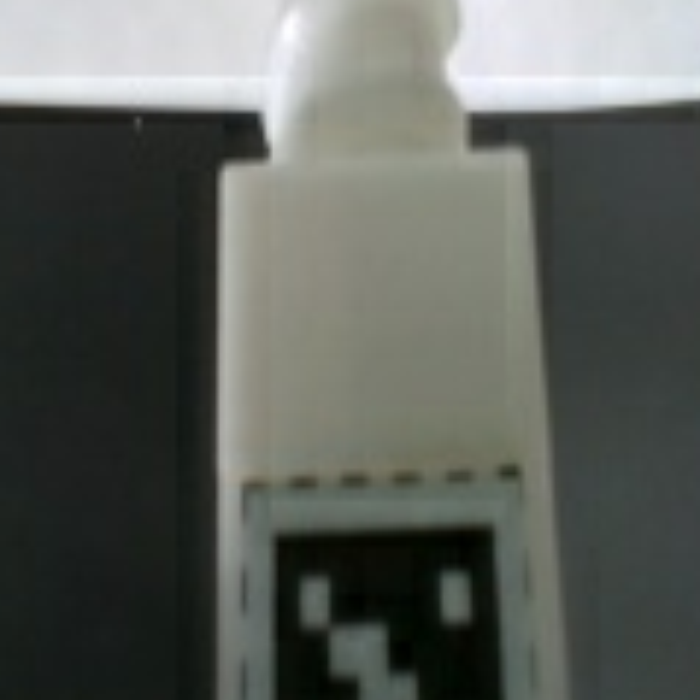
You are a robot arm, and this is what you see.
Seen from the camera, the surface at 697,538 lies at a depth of 11.5 in.
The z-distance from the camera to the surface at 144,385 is 9.1 in.
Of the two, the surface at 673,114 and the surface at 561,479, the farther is the surface at 561,479.
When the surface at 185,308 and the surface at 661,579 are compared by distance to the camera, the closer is the surface at 185,308.
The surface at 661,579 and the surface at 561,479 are 2.2 in apart.
